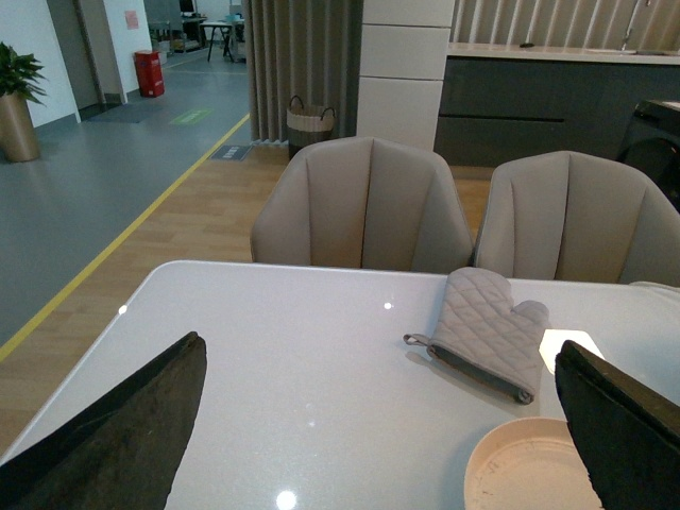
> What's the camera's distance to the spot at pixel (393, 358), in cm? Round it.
58 centimetres
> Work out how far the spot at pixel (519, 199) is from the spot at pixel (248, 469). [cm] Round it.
71 centimetres
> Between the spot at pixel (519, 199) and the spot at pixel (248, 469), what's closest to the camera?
The spot at pixel (248, 469)
